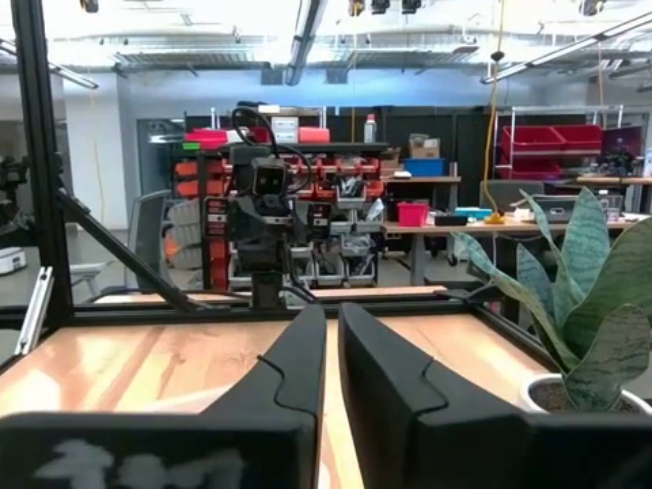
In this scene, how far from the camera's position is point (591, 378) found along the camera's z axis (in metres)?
0.342

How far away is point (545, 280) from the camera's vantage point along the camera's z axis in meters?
0.400

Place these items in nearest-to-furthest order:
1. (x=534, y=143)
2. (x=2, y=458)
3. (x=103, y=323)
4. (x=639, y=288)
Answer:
(x=2, y=458) → (x=639, y=288) → (x=103, y=323) → (x=534, y=143)

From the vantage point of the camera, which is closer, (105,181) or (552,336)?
(552,336)

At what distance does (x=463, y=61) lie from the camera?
4690mm

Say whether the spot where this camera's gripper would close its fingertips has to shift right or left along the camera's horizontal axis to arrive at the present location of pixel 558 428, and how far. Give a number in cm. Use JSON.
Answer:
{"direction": "right", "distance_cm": 1.8}

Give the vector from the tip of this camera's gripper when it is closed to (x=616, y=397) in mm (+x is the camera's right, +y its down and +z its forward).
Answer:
(221, 98, 245)

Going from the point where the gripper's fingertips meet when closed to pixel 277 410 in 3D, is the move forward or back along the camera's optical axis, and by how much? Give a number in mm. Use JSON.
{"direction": "back", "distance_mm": 52}

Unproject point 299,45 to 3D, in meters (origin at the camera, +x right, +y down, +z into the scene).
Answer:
(-0.282, -2.031, 4.469)

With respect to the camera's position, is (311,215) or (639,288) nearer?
(639,288)

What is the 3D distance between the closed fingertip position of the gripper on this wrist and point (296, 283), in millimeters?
718

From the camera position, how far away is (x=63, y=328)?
0.715 metres

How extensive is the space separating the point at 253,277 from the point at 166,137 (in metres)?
4.481

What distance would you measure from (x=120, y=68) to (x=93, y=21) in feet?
2.286

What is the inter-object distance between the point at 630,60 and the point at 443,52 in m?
1.828

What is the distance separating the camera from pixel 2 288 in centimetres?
348.0

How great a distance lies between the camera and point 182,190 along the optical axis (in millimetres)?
2579

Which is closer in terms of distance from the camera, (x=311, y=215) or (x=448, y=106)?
(x=311, y=215)

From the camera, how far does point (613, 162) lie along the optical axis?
3573 millimetres

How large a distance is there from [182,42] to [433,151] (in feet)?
9.272

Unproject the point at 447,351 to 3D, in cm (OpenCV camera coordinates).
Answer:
(17.4, 15.5, 65.4)

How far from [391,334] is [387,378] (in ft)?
0.061

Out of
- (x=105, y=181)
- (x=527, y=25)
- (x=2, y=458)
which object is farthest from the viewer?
(x=105, y=181)

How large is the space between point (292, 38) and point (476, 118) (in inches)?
77.37

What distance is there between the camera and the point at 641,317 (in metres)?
0.291

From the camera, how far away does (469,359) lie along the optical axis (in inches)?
24.53

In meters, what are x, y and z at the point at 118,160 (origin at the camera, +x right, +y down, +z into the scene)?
(-2.328, -0.937, 4.720)
